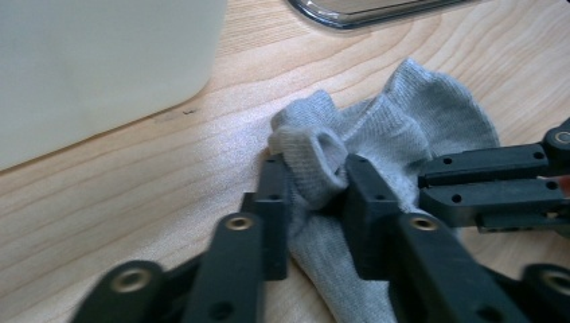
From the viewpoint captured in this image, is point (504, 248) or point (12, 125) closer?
point (12, 125)

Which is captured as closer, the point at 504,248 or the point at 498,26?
the point at 504,248

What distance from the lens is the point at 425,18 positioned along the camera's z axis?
0.708ft

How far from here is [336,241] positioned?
9.3cm

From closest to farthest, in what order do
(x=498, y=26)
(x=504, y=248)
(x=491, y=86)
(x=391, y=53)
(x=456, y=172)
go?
(x=456, y=172) → (x=504, y=248) → (x=391, y=53) → (x=491, y=86) → (x=498, y=26)

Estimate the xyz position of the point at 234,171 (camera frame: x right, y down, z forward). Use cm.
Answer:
(-1.9, 0.4, 11.2)

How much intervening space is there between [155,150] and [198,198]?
0.024m

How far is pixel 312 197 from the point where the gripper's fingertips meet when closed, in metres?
0.022

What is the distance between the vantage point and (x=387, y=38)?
187 millimetres

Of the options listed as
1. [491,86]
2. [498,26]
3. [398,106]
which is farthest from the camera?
[498,26]

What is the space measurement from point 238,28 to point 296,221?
4.19 inches

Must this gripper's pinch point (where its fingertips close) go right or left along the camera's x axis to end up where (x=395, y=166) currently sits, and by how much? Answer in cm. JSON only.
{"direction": "right", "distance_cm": 3.4}

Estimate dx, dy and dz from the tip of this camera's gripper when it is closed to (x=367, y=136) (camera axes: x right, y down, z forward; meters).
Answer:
(0.022, -0.017, -0.002)

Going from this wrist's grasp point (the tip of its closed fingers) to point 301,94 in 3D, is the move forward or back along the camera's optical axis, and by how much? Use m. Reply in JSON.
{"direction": "forward", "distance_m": 0.028}

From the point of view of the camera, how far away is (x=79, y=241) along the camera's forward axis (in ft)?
0.282

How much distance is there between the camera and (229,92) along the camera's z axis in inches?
5.05

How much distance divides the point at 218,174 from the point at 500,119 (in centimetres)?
18.3

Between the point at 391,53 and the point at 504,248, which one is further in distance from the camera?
the point at 391,53

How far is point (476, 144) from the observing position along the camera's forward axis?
12.6 centimetres

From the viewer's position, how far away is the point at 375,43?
0.591 ft

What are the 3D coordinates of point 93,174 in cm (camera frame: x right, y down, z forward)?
(-6.3, 0.4, 9.6)

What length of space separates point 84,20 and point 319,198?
7.4 cm

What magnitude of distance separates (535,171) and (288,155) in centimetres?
7.6

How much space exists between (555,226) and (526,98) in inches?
6.64

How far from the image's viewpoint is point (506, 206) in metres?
0.084

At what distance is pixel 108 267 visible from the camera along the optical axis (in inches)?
3.36

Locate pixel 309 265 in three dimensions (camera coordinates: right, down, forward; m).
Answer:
(0.007, 0.031, 0.088)
